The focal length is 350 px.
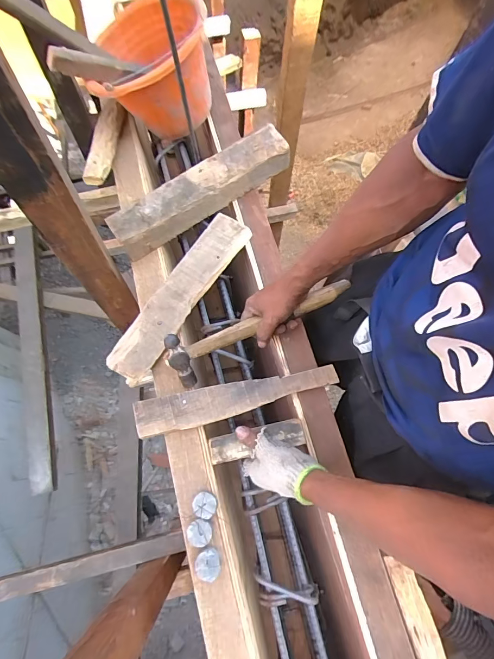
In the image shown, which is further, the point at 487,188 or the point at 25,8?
the point at 25,8

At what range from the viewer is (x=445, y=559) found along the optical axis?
0.296m

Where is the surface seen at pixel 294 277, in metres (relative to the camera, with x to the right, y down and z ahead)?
(0.071, -0.079, 0.520)

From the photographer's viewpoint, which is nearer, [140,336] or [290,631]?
[140,336]

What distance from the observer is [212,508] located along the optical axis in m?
0.521

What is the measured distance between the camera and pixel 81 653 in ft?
1.404

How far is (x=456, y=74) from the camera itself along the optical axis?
0.998 ft

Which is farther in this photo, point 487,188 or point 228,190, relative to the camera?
point 228,190

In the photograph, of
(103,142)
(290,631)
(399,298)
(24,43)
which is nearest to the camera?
(399,298)

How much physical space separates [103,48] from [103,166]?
0.234 metres

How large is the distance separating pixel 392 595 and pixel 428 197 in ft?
1.759

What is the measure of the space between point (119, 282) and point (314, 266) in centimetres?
40.0

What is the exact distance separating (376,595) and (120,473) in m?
1.559

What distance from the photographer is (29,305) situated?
6.348ft

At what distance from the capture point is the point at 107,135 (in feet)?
2.357

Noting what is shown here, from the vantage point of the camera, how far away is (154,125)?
73.1 cm

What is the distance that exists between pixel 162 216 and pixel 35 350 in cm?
171.6

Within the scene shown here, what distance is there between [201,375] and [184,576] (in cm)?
49.1

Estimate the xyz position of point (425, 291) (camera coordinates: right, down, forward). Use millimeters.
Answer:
(161, -35, 314)

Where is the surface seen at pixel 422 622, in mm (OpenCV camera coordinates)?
(244, 407, 482)

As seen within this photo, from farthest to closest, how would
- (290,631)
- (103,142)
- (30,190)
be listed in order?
(290,631) > (103,142) > (30,190)

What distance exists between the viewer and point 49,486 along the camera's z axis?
1776mm

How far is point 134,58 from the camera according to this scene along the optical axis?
742mm
